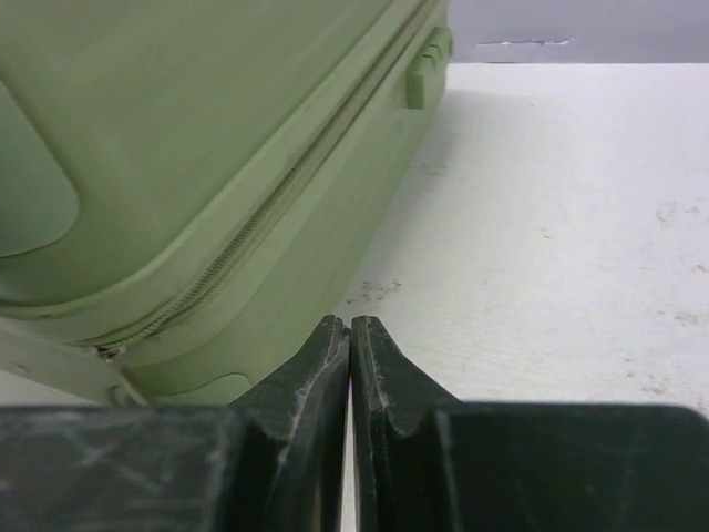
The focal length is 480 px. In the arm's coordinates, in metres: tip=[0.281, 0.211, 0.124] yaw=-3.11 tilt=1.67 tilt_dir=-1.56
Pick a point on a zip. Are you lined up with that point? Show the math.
Zip: pixel (249, 237)
Going straight down, the gripper lands at: (396, 483)
Error right in the image ≈ -0.041 m
Error up in the image ≈ 0.051 m
Image right, in the arm's axes = (cos(yaw), sin(yaw)) = (cos(-3.11), sin(-3.11)) = (-1.000, -0.032)
Image up, in the arm's axes = (-sin(yaw), cos(yaw)) = (0.032, -1.000)
Move = error right × image right + error up × image up = -0.041 × (-1.000, -0.032) + 0.051 × (0.032, -1.000) = (0.043, -0.050) m
New position = tip + move = (0.281, 0.211) + (0.043, -0.050) = (0.324, 0.161) m
Distance to move = √(0.043² + (-0.050)²) = 0.066 m
Lined up (within 0.02 m)? 0.066 ≥ 0.02, so no
